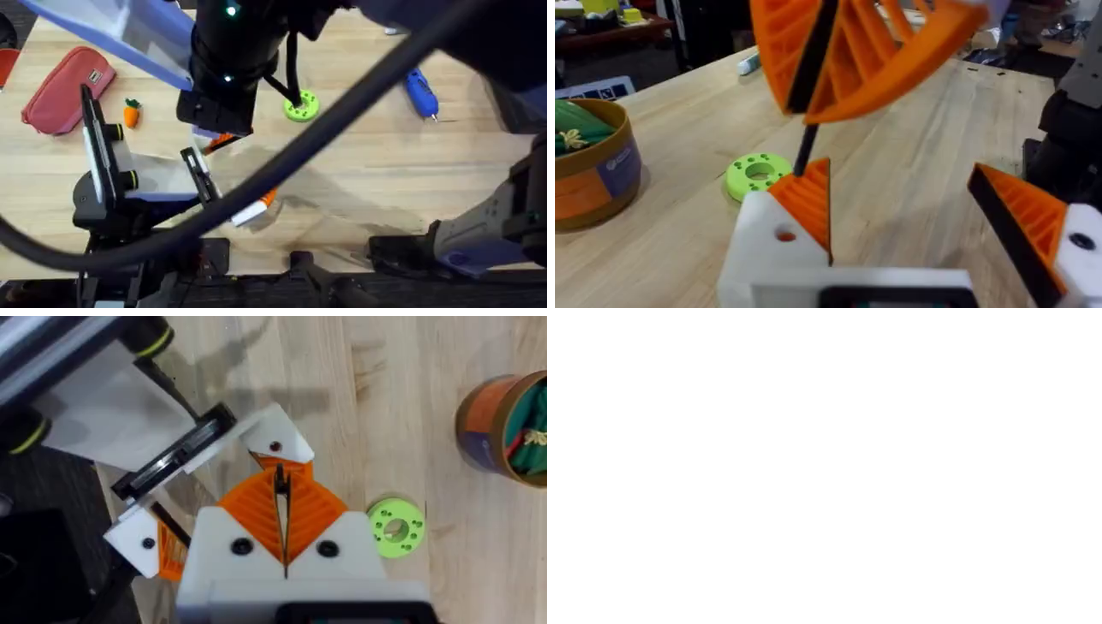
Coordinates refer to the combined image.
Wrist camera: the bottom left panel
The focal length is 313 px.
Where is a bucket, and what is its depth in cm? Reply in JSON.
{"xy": [504, 422], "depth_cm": 35.0}
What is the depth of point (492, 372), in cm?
43.7
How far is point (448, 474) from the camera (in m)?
0.46
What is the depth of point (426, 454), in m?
0.45
